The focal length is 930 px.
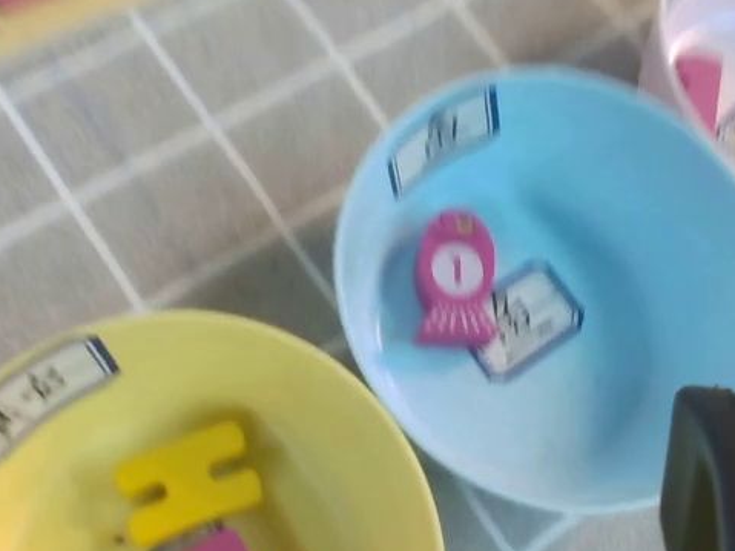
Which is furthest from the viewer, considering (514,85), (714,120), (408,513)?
(714,120)

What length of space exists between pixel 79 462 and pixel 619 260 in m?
0.170

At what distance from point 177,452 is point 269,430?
2.5 centimetres

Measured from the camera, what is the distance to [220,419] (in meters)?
0.257

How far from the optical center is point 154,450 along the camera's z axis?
0.250m

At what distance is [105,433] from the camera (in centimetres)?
24.7

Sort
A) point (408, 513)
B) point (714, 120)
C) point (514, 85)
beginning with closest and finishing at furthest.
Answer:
1. point (408, 513)
2. point (514, 85)
3. point (714, 120)

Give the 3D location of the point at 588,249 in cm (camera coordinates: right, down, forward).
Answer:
(7.1, -0.8, 29.8)

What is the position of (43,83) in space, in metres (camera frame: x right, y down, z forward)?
(-0.103, -0.062, 0.305)

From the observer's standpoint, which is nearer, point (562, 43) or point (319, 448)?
point (319, 448)

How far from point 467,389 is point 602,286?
57mm

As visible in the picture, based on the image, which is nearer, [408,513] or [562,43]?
[408,513]

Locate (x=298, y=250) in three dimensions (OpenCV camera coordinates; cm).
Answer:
(-2.2, -0.8, 29.4)

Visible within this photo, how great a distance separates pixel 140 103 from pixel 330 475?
13.9cm

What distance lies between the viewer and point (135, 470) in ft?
0.810

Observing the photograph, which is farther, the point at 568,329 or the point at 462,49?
the point at 462,49

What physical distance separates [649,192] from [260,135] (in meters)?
0.126

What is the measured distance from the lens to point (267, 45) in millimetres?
325

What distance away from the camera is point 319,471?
254 mm

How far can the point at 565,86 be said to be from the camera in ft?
0.875

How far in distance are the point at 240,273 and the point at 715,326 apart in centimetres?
14.3

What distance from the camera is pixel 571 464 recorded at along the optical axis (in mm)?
272

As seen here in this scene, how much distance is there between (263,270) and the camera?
0.290 m
